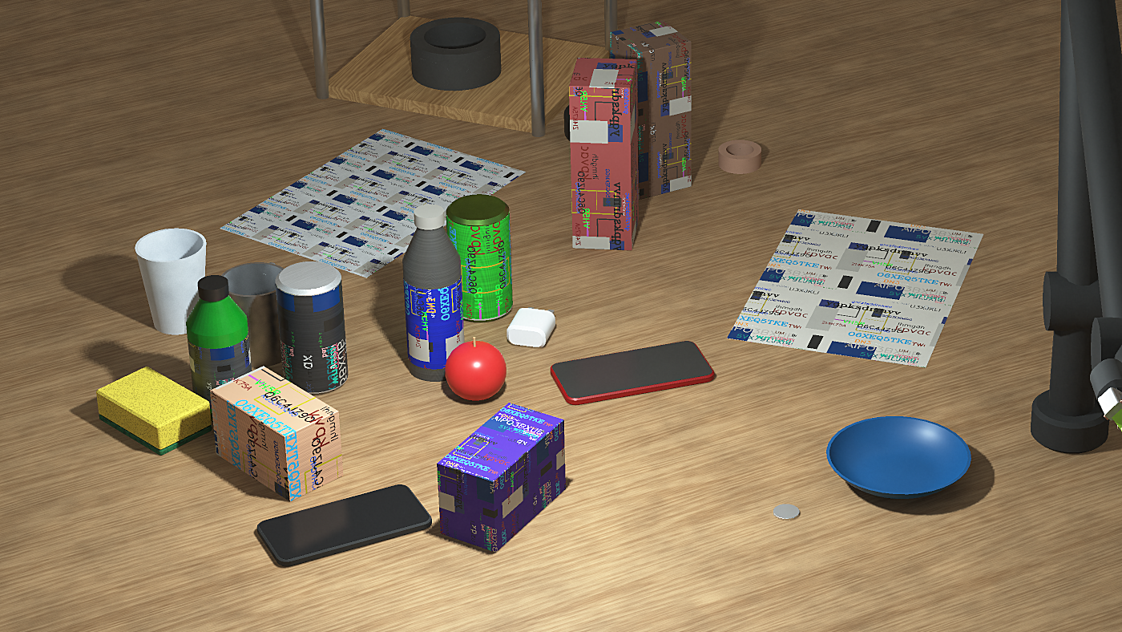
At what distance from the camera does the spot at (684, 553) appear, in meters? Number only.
2.63
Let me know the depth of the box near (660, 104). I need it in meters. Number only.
3.19
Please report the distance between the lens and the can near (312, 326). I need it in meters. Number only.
2.84
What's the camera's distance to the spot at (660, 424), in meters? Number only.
2.82
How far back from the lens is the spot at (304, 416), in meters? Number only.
2.71
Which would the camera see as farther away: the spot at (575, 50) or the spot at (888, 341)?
spot at (575, 50)
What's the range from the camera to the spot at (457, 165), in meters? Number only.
3.32
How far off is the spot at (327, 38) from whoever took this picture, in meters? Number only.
3.64
